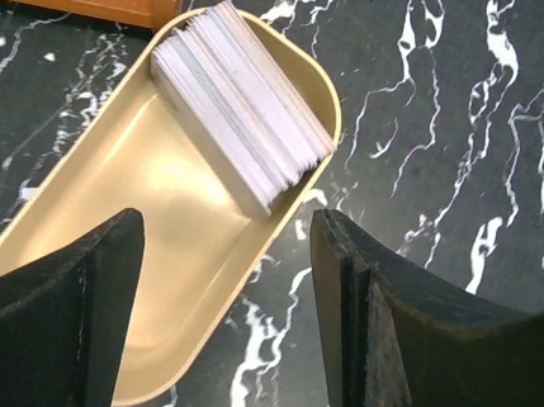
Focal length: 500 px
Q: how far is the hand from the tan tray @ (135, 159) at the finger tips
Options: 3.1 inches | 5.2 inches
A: 5.2 inches
